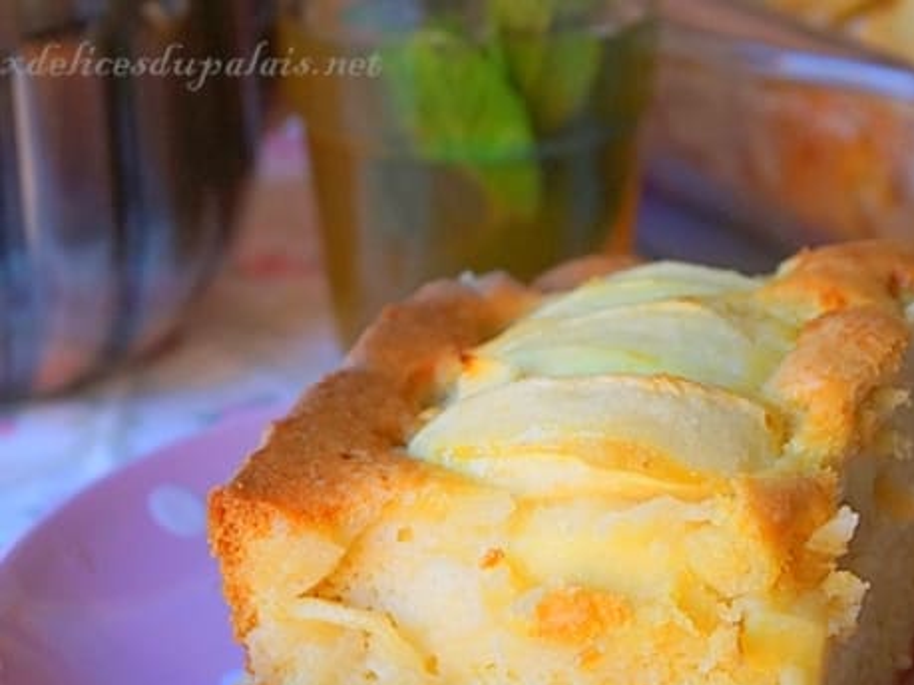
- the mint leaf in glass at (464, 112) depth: 49.7 cm
